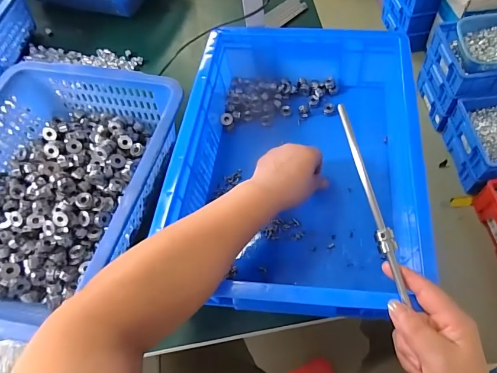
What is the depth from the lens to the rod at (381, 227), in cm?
35.1
